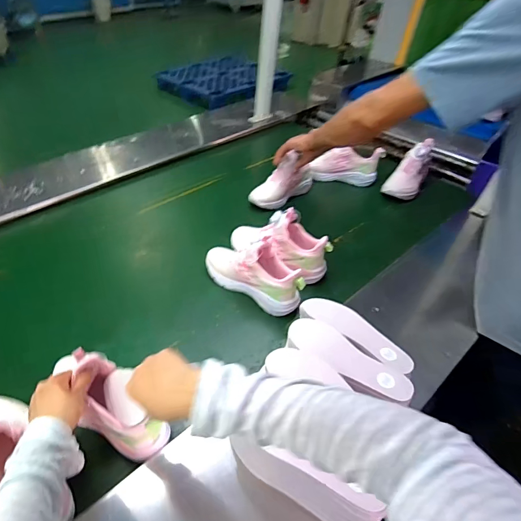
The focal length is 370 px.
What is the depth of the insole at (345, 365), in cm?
60.3
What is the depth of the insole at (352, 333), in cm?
63.6
